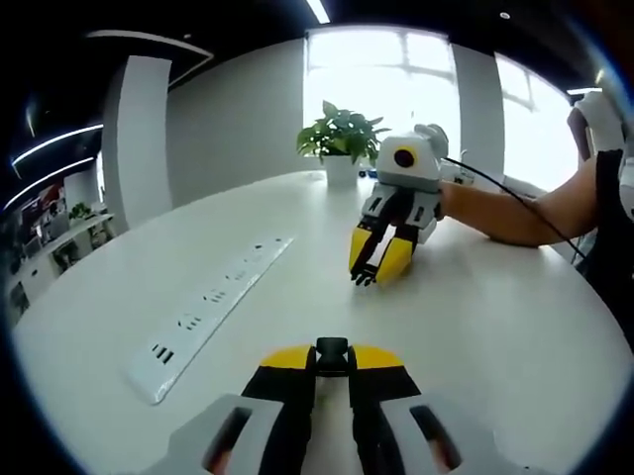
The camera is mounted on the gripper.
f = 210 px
Between the potted plant seen at (342,143) and the long white power strip seen at (213,307), which is further from where the shot was taken? Answer in JSON.
Answer:
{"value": "potted plant"}
How much distance lies between the potted plant seen at (342,143) and the long white power strip seen at (213,307), point to point (inches)? Answer in JSON.
Answer:
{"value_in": 26.6}
distance from the white tabletop seen at (495,317) to the spot at (279,125) (inches)? Answer in JSON.
Answer:
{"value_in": 94.0}
Is the white tabletop seen at (495,317) more distant from the camera than 10 inches? Answer in JSON.
Answer:
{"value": false}
How far is the spot at (240,102) located from the spot at (213,267) (inches)? Answer in JSON.
Answer:
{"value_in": 98.3}
What's the distance from my viewpoint to the spot at (234,138) (inches)? Answer in JSON.
Answer:
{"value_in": 79.9}
From the camera, how far is the spot at (240,102) (inches)? Answer in JSON.
Answer:
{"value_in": 72.6}
Is the spot at (363,120) out past 58 inches from the camera? Answer in JSON.
Answer:
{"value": false}
